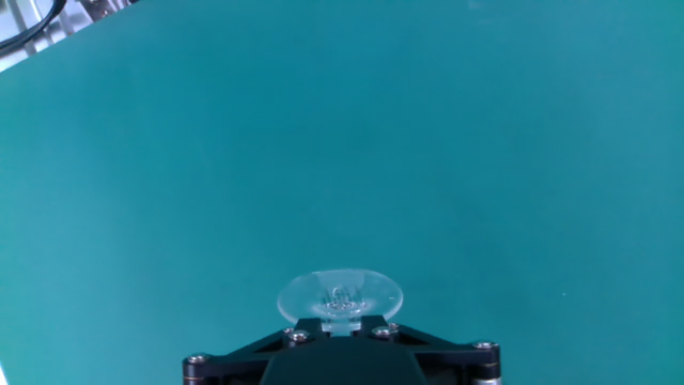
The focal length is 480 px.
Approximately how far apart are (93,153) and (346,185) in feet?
0.775

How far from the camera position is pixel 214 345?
411mm

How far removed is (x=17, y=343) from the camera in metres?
0.422

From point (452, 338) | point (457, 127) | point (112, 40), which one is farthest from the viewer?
point (112, 40)

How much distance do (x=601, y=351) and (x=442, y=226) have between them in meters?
0.160

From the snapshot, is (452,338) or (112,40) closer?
(452,338)

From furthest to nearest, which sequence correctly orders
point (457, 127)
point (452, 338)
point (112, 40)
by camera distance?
point (112, 40) → point (457, 127) → point (452, 338)

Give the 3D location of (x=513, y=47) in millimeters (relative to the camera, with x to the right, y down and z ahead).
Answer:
(152, -138, 439)

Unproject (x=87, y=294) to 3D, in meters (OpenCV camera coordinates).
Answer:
(-0.227, 0.083, 0.426)

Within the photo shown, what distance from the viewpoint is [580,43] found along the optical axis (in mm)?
436

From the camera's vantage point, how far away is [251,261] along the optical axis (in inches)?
16.59

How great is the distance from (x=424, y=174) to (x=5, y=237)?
38.3 cm

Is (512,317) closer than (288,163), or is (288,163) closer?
(512,317)

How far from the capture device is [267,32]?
0.456 m

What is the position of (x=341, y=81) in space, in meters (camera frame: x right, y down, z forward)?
(-0.004, -0.108, 0.444)

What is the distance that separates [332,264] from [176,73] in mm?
232

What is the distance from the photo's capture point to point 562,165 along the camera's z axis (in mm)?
419

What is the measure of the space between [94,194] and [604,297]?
451 mm

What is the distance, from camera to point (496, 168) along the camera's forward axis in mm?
422

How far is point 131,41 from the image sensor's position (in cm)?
46.2

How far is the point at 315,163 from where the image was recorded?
43.3cm

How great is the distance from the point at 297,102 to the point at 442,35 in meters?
0.147

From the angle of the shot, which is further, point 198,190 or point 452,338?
point 198,190
